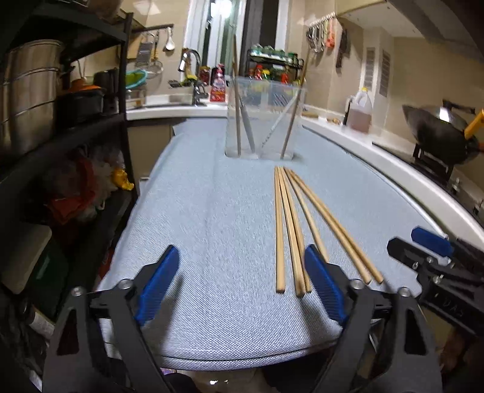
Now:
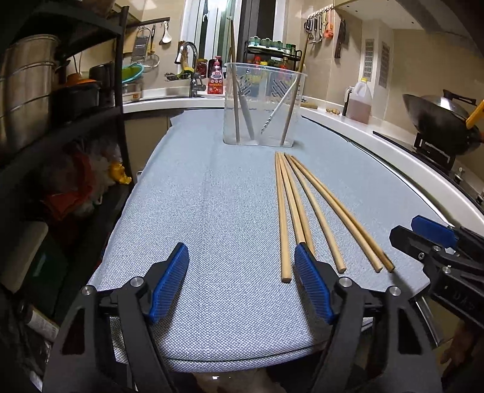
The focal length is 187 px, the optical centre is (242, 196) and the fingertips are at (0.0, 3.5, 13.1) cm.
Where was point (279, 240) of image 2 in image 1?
[275, 254]
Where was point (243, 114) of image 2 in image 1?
[244, 126]
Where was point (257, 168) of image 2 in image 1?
[257, 183]
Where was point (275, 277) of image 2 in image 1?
[270, 288]
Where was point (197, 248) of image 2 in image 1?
[201, 259]
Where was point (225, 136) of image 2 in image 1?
[226, 148]
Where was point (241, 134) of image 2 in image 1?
[242, 147]
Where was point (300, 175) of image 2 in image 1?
[298, 190]
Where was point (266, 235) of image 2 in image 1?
[264, 250]
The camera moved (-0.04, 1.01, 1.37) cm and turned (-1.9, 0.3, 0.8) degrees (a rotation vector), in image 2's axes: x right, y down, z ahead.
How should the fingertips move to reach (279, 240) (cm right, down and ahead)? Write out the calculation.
Match in image 1: (275, 254)
Lens distortion: small
Without the rotation = (275, 254) rotated by (1.9, -0.3, -0.8) degrees = (274, 247)
Parallax in y = 247 - 240 = 7 px, too small to triangulate
Estimated depth ≈ 14.4 cm
Right of the camera ≈ 3.0 cm
Down from the camera ≈ 3.5 cm
From the fingertips = (right, down, depth) - fingertips = (3.0, 3.5, 14.4) - (0.0, 3.5, 13.1) = (3.0, 0.0, 1.3) cm
Between the fingers? maybe
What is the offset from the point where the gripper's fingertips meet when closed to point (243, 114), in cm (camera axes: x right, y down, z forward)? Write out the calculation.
Match in image 1: (244, 126)
Lens distortion: small
Without the rotation = (244, 126) rotated by (1.9, -0.3, -0.8) degrees = (242, 119)
Parallax in y = 119 - 114 = 5 px, too small to triangulate
Estimated depth ≈ 31.2 cm
Right of the camera ≈ 0.2 cm
Down from the camera ≈ -14.9 cm
From the fingertips = (right, down, depth) - fingertips = (0.2, -14.9, 31.2) - (0.0, 3.5, 13.1) = (0.2, -18.4, 18.1) cm
Between the fingers? no
